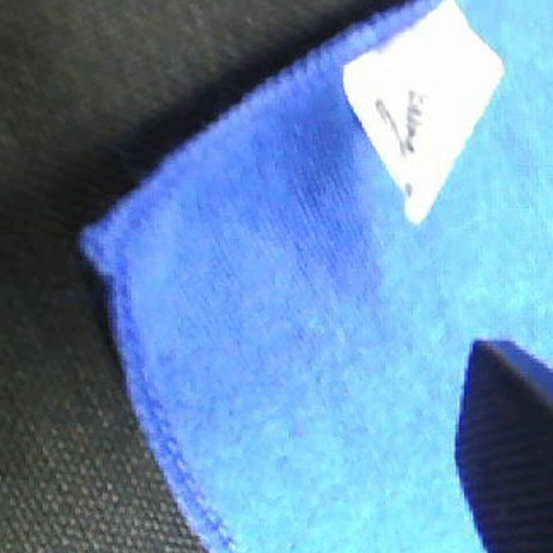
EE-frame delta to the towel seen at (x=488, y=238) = 5.3 centimetres to the right, 0.6 centimetres up, 4.3 centimetres forward.
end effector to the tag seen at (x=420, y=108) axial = 4.0 centimetres.
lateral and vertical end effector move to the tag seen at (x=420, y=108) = 3.7 centimetres to the right, 3.2 centimetres up.
